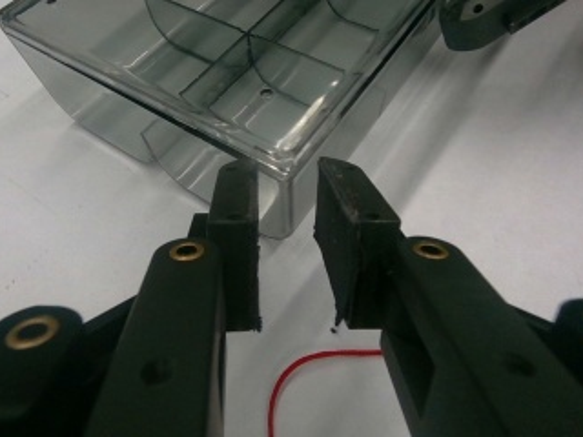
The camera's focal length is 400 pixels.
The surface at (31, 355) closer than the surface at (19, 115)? Yes
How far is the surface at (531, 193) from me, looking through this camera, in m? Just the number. 0.151
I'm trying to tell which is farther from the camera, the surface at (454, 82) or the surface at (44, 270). surface at (454, 82)
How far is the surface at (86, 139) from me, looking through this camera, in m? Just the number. 0.165
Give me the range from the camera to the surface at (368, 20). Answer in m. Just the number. 0.196
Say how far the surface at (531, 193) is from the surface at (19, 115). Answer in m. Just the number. 0.216
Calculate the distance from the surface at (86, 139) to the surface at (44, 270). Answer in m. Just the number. 0.060
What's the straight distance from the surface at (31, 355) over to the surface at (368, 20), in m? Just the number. 0.199
